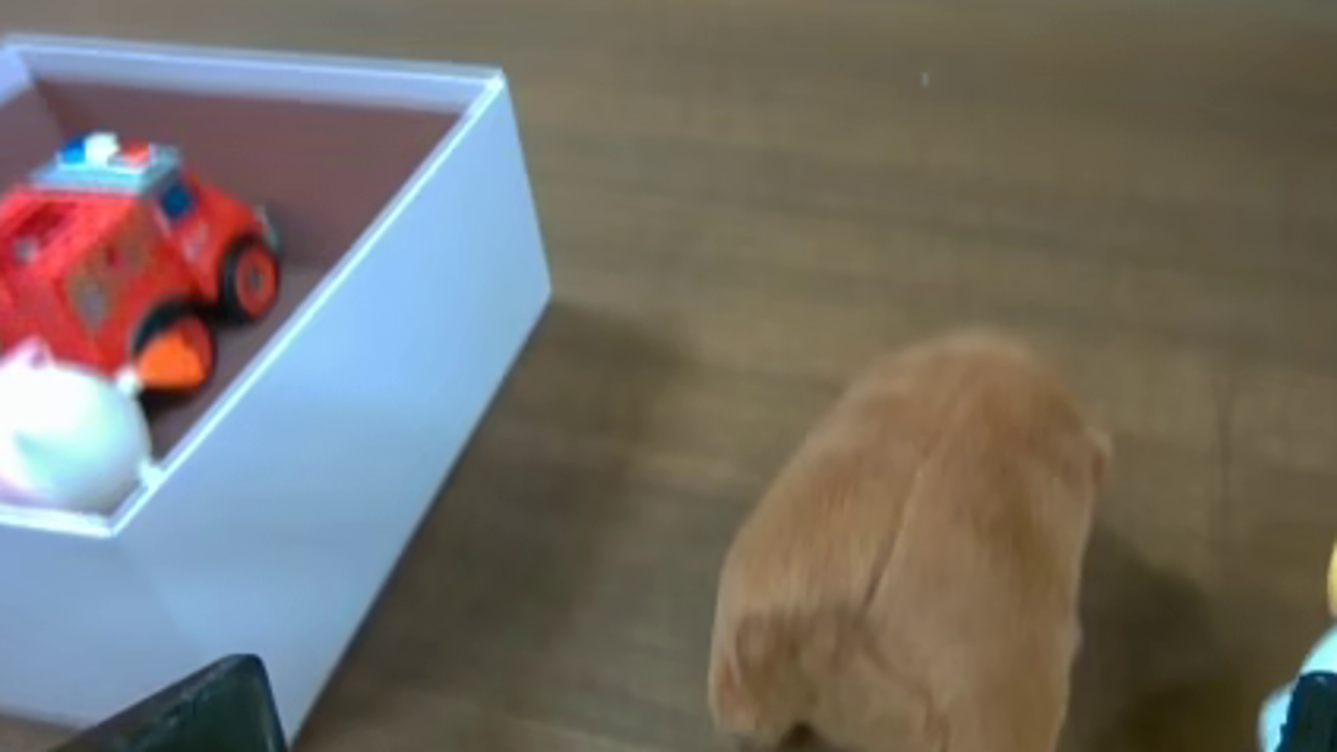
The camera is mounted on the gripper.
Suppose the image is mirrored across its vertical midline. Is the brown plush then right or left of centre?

left

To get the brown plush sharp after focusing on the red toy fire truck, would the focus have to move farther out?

no

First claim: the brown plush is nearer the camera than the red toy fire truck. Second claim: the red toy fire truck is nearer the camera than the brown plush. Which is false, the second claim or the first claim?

the second claim

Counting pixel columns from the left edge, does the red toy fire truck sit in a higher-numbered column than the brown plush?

no

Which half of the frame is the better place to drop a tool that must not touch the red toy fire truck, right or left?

right

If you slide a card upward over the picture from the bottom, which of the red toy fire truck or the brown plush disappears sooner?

the brown plush

